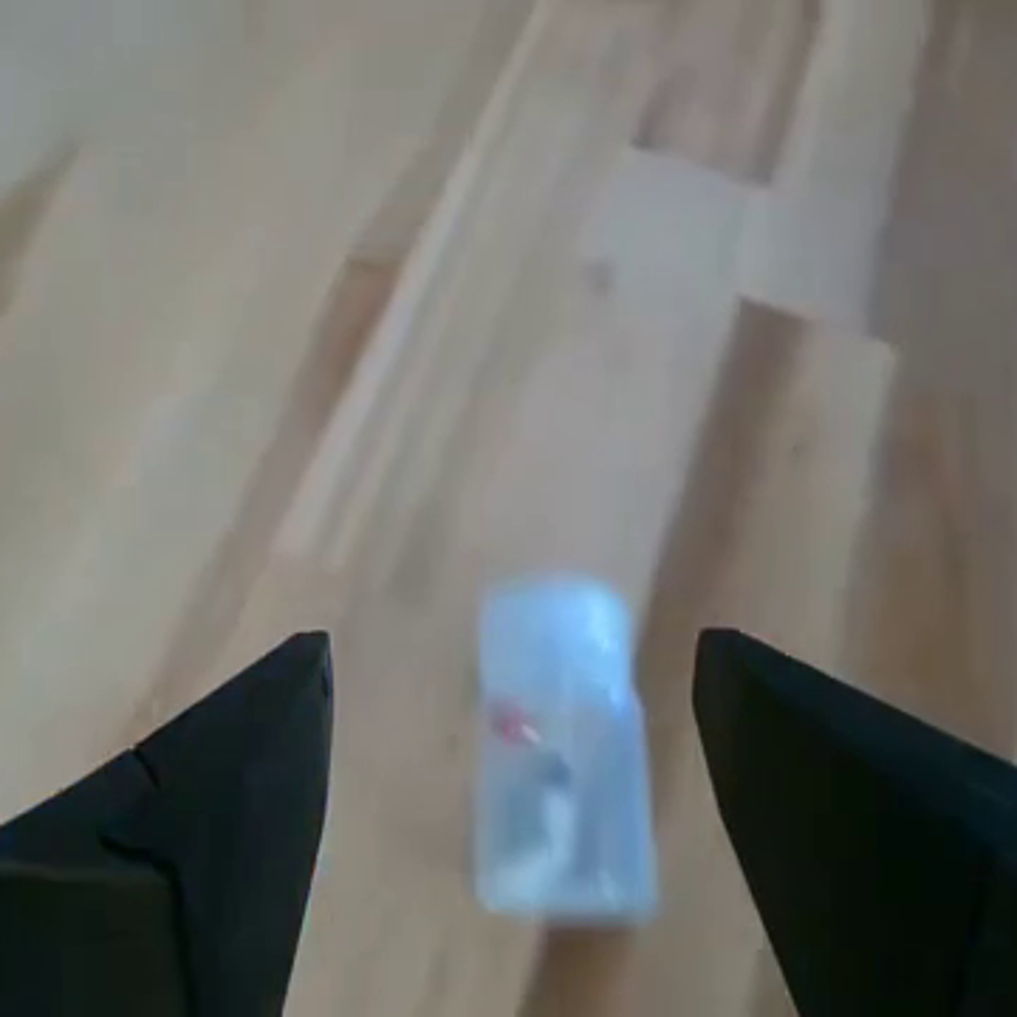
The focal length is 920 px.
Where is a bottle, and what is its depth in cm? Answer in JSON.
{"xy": [566, 834], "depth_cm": 17.9}
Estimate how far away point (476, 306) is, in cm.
24.5
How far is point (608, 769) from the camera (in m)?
0.180
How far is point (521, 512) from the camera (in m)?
0.223
